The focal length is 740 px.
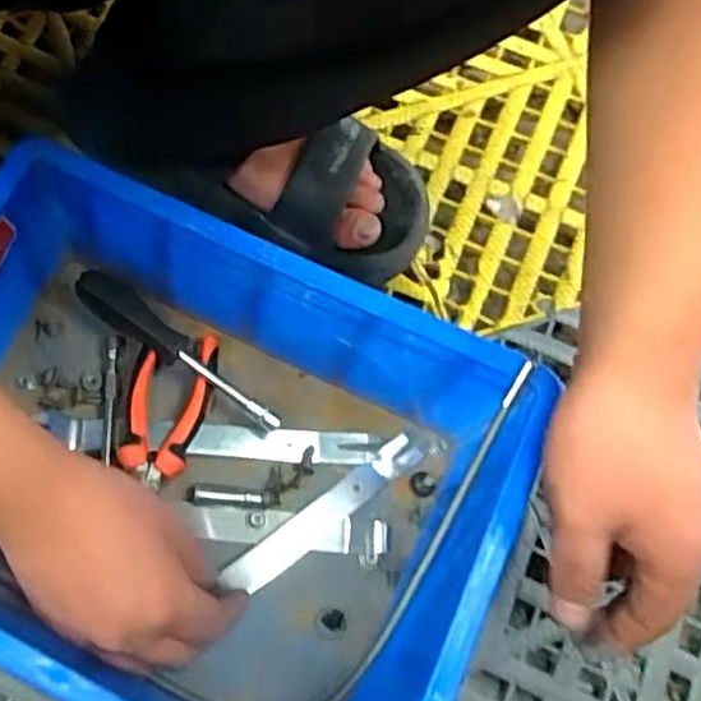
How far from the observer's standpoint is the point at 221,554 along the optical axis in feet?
1.542

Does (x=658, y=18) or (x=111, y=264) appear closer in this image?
(x=658, y=18)

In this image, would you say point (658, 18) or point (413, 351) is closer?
point (658, 18)

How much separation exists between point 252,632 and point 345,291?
8.76 inches

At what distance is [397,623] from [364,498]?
0.306 feet

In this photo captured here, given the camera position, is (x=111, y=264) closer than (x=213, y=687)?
No

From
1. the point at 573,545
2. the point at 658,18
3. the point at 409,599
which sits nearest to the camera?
the point at 658,18

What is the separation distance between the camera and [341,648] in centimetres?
46.9

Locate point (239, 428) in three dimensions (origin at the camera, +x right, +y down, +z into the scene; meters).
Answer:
(-0.080, 0.055, 0.510)

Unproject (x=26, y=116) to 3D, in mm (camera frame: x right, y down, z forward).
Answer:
(-260, -187, 559)

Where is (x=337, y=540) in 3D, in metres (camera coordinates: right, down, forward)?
(-0.012, 0.126, 0.493)

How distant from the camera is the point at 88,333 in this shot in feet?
1.650

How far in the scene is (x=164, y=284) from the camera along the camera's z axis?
491mm

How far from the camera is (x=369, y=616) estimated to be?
18.95 inches

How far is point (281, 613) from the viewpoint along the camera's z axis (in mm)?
470

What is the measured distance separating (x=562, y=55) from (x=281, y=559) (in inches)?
18.84

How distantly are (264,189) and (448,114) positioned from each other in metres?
0.197

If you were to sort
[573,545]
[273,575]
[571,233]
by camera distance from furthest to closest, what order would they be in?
1. [571,233]
2. [273,575]
3. [573,545]

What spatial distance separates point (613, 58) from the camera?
0.344 meters

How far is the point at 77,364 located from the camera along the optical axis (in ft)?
1.618

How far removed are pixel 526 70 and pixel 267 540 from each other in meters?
0.450

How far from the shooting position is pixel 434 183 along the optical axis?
0.613m

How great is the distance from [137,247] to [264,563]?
8.75 inches
